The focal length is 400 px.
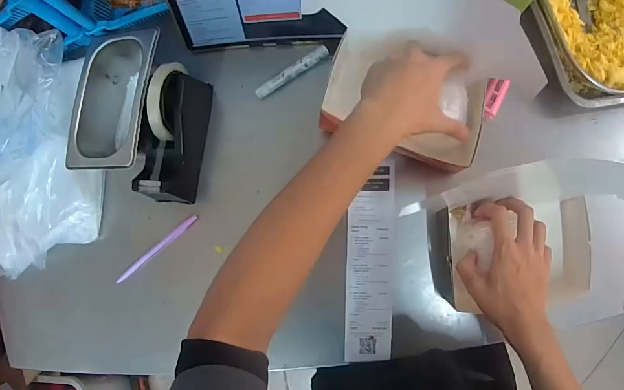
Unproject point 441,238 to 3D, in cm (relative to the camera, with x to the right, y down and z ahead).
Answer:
(15.3, 5.1, 45.4)

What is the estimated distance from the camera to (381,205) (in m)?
0.470

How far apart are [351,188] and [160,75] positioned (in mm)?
262

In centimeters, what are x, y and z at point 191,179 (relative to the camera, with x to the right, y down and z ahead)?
(-15.4, -2.2, 49.4)

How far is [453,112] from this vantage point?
1.363ft

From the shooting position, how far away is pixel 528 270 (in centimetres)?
36.1

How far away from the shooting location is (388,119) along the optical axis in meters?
0.320

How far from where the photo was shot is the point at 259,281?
282 mm

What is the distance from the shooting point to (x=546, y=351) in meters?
0.318

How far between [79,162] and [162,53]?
0.194m

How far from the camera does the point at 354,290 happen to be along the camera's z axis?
18.23 inches

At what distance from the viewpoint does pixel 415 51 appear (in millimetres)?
367

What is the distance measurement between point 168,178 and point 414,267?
1.018 feet

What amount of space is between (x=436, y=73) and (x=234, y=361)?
32.1 cm

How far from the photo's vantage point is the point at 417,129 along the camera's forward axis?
0.350 metres

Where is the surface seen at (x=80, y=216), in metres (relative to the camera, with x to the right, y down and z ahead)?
(-0.318, 0.020, 0.478)

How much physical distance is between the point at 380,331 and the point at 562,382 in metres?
0.222
